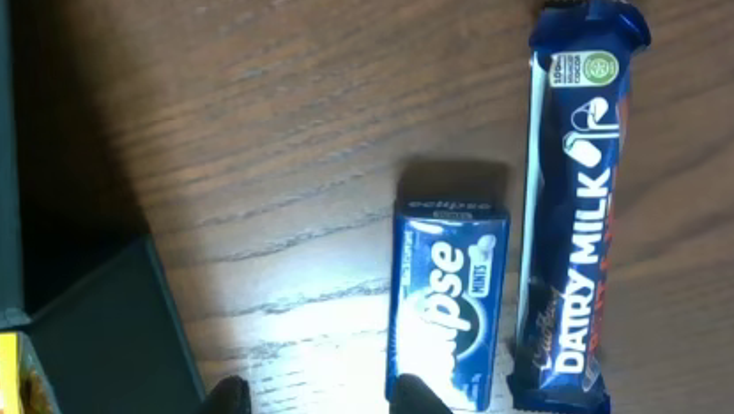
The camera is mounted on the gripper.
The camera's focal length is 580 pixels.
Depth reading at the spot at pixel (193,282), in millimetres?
232
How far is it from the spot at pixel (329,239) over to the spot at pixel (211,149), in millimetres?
57
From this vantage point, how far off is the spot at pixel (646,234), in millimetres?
216
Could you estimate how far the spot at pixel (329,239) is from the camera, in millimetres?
223
